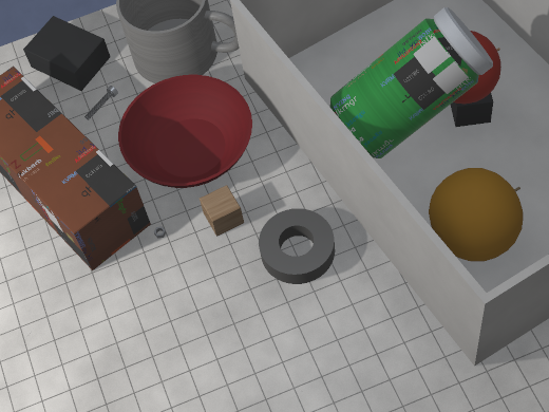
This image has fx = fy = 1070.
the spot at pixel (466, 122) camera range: 1032 millimeters
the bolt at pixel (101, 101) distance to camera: 1089 millimeters
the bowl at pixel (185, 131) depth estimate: 1065 millimeters
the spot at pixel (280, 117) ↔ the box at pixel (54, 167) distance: 228 millimeters
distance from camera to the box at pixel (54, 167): 975 millimeters
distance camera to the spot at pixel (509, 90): 1055 millimeters
